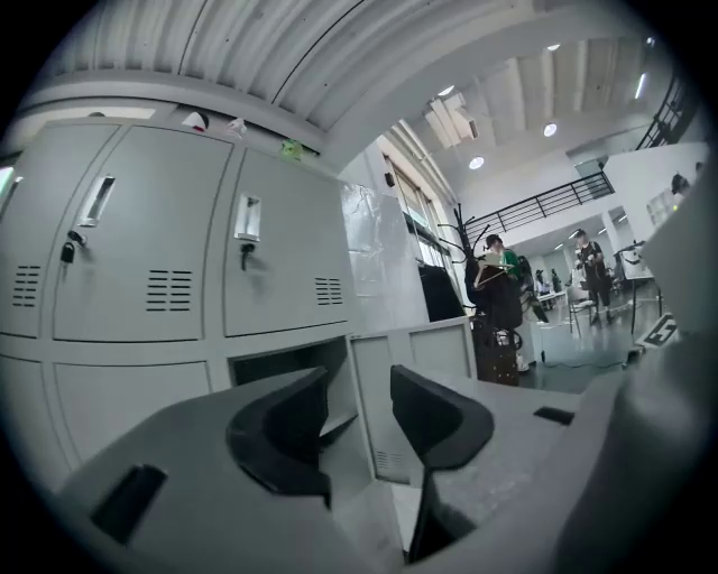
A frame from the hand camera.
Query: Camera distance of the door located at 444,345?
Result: About 28.7 cm from the camera.
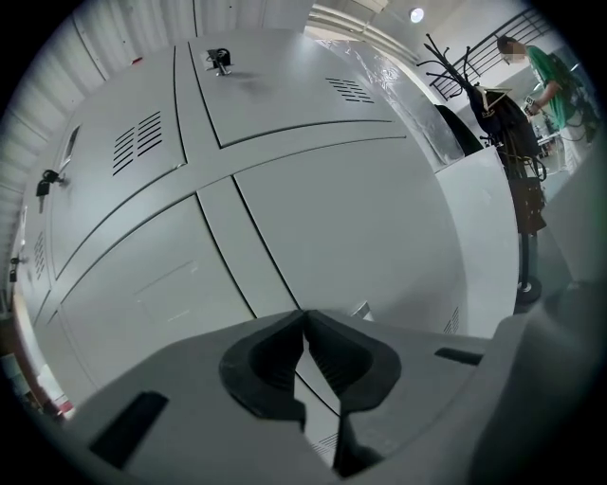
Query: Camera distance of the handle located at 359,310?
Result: About 12.9 cm from the camera.
